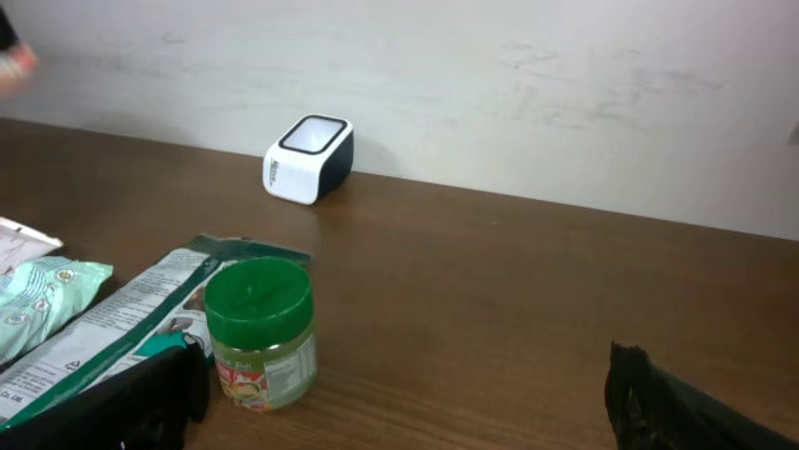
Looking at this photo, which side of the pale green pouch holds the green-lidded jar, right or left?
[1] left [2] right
2
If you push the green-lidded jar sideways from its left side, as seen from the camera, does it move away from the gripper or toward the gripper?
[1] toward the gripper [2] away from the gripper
1
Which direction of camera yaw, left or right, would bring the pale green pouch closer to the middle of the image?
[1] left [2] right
1
